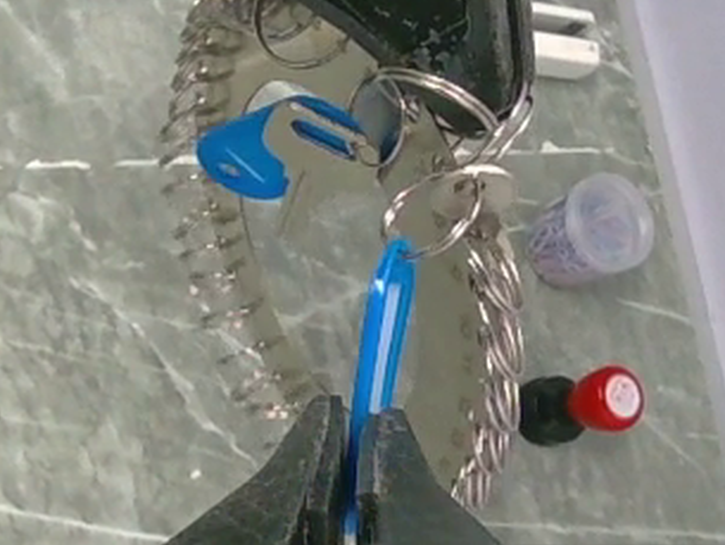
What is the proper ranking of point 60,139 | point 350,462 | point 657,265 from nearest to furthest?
point 350,462, point 60,139, point 657,265

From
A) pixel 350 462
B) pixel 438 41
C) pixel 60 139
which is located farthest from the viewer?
pixel 60 139

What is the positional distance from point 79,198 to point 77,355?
0.079 meters

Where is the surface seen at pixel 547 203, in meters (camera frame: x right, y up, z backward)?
(0.120, 0.044, -0.604)

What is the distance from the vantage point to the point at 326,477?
0.109 metres

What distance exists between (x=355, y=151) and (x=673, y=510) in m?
0.492

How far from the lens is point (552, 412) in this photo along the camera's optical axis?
0.534 meters

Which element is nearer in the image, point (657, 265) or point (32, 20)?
point (32, 20)

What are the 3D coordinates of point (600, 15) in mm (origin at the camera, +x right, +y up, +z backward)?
(169, 182, -665)

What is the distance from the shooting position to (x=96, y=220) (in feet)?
1.553

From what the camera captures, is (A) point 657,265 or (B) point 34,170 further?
(A) point 657,265

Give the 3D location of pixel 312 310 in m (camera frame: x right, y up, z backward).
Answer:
(-0.027, -0.021, -0.513)

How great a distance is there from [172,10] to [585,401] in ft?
1.018

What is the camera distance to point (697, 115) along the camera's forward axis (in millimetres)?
663

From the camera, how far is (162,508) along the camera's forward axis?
45.3 centimetres

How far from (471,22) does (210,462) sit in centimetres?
35.4

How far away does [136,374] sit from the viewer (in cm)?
46.3

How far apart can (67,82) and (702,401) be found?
0.444m

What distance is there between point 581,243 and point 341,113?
1.291 feet

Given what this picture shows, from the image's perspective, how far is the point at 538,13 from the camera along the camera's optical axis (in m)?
0.599

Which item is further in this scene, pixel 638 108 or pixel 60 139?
pixel 638 108

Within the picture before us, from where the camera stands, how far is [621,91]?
657 millimetres

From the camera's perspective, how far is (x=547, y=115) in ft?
2.041
